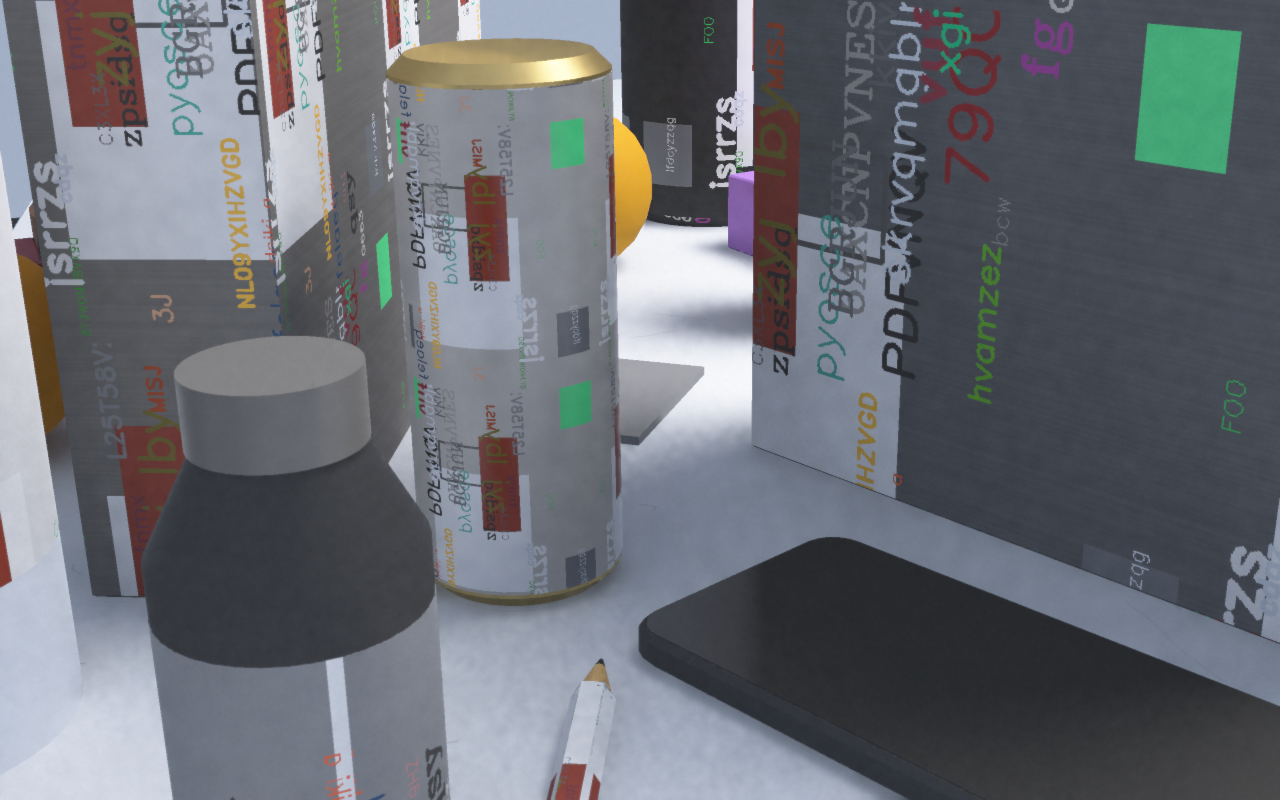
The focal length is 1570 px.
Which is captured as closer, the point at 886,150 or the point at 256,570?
the point at 256,570

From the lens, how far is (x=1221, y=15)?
1.120ft

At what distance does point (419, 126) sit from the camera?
0.35 metres

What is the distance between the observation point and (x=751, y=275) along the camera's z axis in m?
0.68

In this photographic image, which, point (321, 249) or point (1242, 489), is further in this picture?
point (321, 249)

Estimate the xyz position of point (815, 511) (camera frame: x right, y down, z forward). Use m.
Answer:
(0.050, 0.032, 0.444)

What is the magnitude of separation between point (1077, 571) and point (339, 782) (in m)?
0.22

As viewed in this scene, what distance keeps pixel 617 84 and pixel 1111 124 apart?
847mm

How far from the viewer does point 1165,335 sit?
1.216 ft

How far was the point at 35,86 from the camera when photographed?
1.166 ft

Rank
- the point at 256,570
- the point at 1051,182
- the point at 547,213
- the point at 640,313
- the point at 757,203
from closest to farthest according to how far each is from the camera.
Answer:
the point at 256,570
the point at 547,213
the point at 1051,182
the point at 757,203
the point at 640,313

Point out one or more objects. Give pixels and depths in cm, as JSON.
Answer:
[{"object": "can", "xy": [510, 311], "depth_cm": 36.2}]

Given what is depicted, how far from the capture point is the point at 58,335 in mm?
376

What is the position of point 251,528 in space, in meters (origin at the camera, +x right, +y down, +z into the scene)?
(-0.060, 0.020, 0.241)

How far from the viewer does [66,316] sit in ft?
1.23

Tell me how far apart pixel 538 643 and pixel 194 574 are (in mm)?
142

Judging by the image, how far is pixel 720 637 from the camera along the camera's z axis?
1.177 ft

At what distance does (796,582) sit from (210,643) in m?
0.18
